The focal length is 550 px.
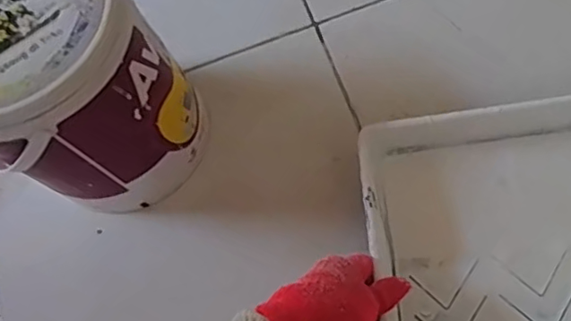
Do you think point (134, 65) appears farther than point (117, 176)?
No

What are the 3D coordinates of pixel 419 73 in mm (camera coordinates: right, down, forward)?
(152, -98, 608)

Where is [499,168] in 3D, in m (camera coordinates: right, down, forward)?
(0.214, 0.007, 0.520)

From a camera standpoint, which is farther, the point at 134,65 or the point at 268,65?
the point at 268,65

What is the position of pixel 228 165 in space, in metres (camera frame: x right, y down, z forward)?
(-0.056, 0.007, 0.611)

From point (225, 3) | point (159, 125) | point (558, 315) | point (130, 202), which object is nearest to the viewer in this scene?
point (558, 315)

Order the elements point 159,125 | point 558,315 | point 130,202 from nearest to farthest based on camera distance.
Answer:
point 558,315, point 159,125, point 130,202

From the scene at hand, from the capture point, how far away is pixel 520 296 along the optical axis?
0.454 metres

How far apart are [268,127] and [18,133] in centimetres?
23.9

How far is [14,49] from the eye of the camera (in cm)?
45.0

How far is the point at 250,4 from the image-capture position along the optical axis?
0.684 meters

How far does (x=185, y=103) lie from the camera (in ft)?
1.895

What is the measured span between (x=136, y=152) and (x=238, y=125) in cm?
12.0

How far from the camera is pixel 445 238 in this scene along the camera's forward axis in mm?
495

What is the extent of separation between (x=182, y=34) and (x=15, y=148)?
0.865ft

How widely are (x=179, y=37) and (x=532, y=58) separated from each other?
15.87 inches

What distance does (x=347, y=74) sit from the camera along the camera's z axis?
2.030 feet

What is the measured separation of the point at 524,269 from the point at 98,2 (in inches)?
16.18

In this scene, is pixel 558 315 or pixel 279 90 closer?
pixel 558 315

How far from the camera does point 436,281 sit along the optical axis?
47.7 cm

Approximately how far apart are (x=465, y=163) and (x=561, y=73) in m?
0.166

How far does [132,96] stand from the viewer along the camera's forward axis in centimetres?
49.2

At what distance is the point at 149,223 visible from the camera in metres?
0.618
